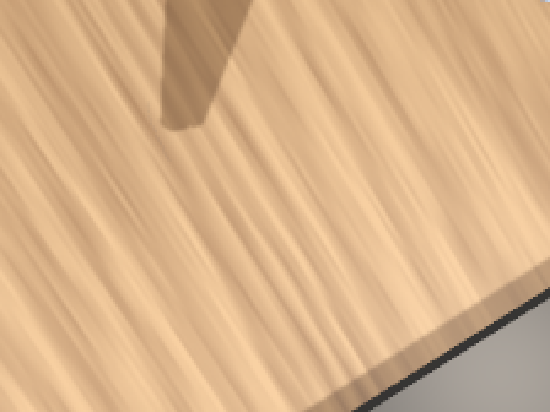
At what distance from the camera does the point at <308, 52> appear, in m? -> Measured from the camera, the point at <308, 52> is 0.207 m away.
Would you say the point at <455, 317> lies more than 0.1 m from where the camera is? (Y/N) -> Y
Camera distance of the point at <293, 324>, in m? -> In camera coordinates, the point at <293, 324> has a depth of 0.211 m.
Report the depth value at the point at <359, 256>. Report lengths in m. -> The scene depth at the point at <359, 256> is 0.212 m.
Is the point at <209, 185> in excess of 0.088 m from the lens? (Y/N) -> Y
